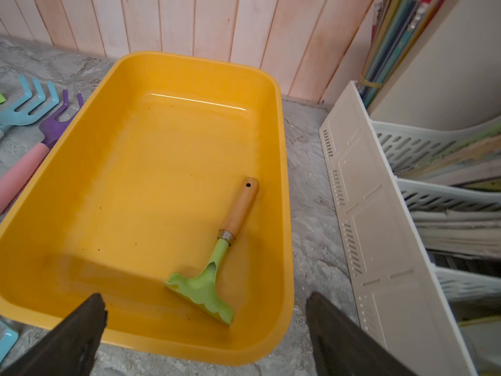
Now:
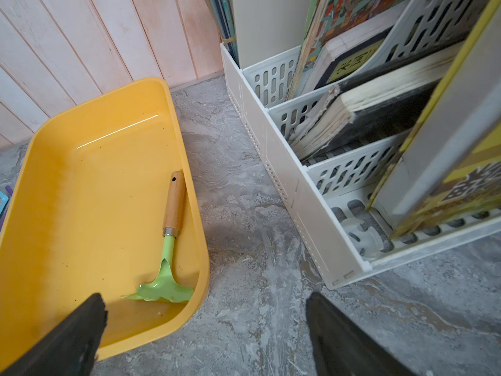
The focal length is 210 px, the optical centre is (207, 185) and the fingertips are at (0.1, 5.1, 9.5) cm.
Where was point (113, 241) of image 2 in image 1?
[158, 211]
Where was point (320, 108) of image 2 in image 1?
[492, 219]
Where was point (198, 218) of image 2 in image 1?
[285, 249]
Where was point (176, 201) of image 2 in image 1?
[244, 209]
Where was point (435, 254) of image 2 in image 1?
out of view
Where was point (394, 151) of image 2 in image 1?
out of view
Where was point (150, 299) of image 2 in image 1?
[183, 296]
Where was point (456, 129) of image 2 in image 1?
out of view
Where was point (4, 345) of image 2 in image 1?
[19, 263]
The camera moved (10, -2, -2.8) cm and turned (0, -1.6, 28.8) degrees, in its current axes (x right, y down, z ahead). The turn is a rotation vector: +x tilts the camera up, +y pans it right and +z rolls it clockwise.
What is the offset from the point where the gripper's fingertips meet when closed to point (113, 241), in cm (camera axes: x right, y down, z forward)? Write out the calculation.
In image 1: (158, 211)
Lens distortion: small
With the camera's turn undone = (158, 211) rotated by (0, 1.6, -28.8) degrees = (182, 230)
Shift in x = 182 - 113 = 69 px
Pixels from centre = 182 - 207 = -25 px
Depth = (focal length * move right - pixels from centre * move ahead) / shift = (210 * 10 - (-25) * (-2.8)) / 69 = (2100 - 70) / 69 = 2030 / 69 = 29.4 cm
Right of the camera ~ -13.1 cm
Down from the camera ~ 7.3 cm
From the fingertips = (right, down, depth) - fingertips = (-13.1, 7.3, 29.4) - (0.1, 5.1, 9.5) = (-13.2, 2.2, 19.9) cm
Would the fingertips close on that exact spot? no
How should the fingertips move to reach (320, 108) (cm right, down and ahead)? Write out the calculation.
In image 1: (492, 219)
Lens distortion: small
With the camera's turn undone = (492, 219) rotated by (0, 1.6, -28.8) degrees = (489, 72)
Shift in x = 489 - 320 = 169 px
Pixels from centre = 489 - 207 = 282 px
Depth = (focal length * move right - pixels from centre * move ahead) / shift = (210 * 10 - 282 * (-2.8)) / 169 = (2100 - (-789.6)) / 169 = 2889.6 / 169 = 17.1 cm
Right of the camera ~ 9.3 cm
Down from the camera ~ -5.9 cm
From the fingertips = (right, down, depth) - fingertips = (9.3, -5.9, 17.1) - (0.1, 5.1, 9.5) = (9.2, -11.0, 7.6) cm
Would the fingertips close on that exact spot? no
